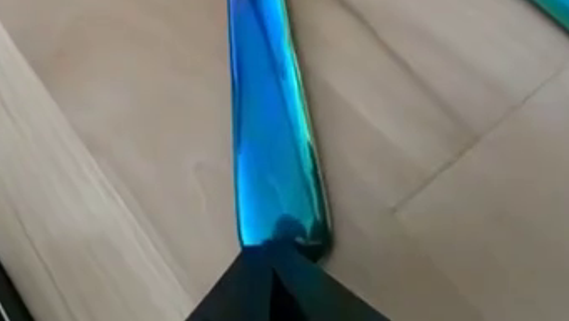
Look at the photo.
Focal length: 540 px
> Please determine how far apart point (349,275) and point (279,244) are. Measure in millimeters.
20
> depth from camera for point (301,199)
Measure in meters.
0.116
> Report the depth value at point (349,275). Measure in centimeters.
11.8
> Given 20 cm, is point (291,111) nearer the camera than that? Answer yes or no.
yes
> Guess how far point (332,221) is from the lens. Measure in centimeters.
11.9
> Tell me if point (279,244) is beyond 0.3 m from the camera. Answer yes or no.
no
